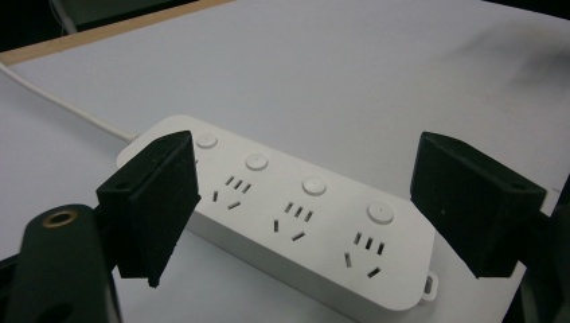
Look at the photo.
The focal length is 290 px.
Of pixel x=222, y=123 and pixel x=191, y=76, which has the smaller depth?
pixel x=222, y=123
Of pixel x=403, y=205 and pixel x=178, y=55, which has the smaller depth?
pixel x=403, y=205
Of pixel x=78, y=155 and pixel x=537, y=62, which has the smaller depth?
pixel x=78, y=155
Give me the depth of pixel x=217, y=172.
roughly 19.2 cm
